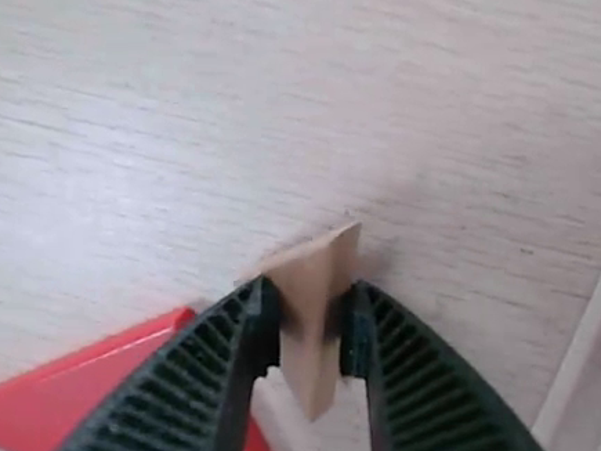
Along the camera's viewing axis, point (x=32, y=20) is 0.132 m out.
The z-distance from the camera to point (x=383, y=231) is 0.130 m.
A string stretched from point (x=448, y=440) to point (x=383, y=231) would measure 0.051 m.
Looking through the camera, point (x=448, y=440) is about 0.088 m away.
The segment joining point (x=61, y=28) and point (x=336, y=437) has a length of 0.108 m.
